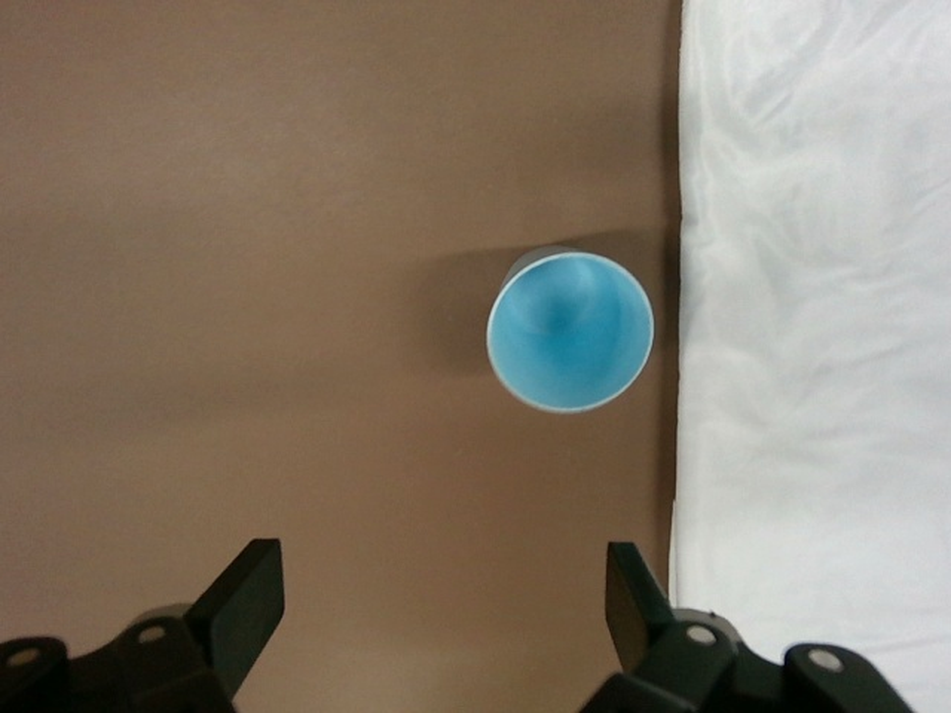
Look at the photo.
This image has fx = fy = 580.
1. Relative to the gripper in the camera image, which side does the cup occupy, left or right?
right
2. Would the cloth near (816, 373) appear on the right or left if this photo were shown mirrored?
left
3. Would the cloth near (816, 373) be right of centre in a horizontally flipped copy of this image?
no
